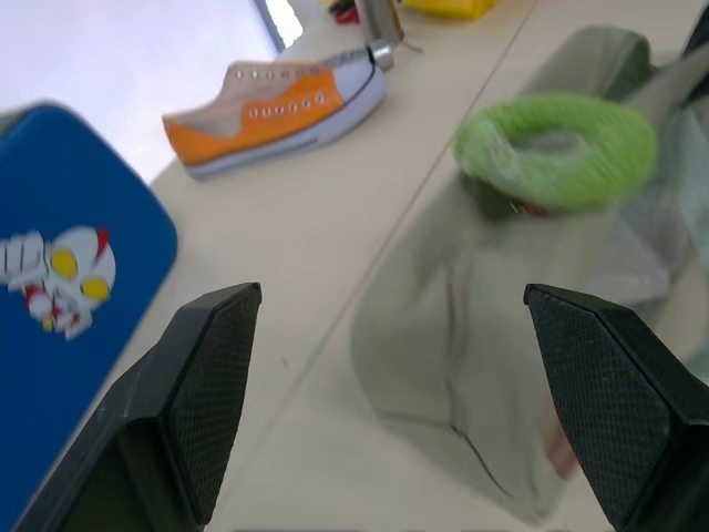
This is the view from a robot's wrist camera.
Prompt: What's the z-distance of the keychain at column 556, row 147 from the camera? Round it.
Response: 0.16 metres.

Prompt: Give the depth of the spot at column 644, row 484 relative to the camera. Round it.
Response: 0.06 metres.

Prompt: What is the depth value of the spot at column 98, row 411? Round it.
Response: 0.06 metres.

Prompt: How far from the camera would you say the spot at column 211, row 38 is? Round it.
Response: 0.83 metres.

